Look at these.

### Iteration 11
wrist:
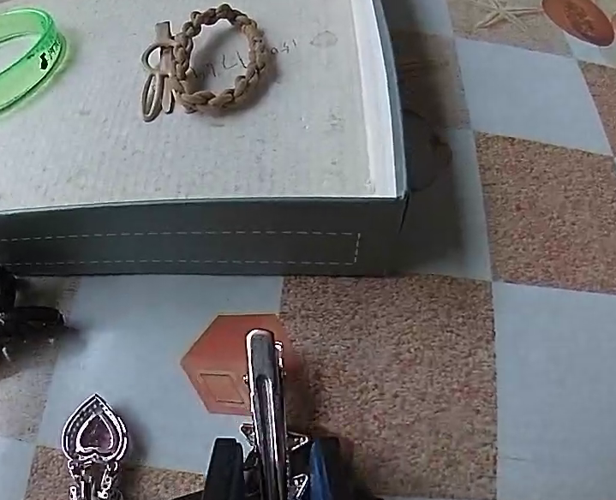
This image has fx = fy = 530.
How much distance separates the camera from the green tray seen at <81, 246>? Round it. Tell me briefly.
Looks like 14cm.


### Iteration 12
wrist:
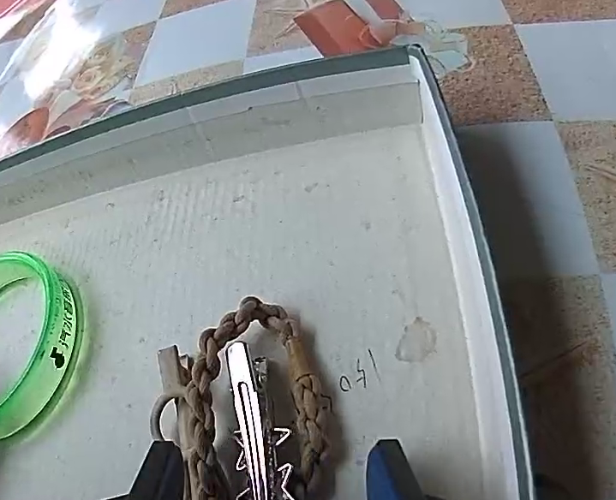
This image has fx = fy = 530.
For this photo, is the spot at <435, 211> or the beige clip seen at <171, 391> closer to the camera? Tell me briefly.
The closer one is the beige clip seen at <171, 391>.

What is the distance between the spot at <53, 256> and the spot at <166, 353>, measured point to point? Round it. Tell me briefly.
approx 9cm

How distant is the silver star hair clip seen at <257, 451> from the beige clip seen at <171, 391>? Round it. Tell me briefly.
3cm

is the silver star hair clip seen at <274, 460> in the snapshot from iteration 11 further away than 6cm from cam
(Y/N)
Y

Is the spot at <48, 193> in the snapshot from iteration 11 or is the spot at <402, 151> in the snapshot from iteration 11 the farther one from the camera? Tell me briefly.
It would be the spot at <48, 193> in the snapshot from iteration 11.

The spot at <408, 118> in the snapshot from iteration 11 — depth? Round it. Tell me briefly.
20cm.

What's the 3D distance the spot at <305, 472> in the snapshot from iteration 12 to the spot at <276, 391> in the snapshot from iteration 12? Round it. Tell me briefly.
Close to 3cm.

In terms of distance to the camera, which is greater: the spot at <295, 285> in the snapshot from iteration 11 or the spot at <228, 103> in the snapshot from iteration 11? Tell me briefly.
The spot at <228, 103> in the snapshot from iteration 11, it's more distant.

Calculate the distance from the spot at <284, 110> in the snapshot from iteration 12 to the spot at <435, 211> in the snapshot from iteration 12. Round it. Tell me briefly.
That's roughly 6cm.

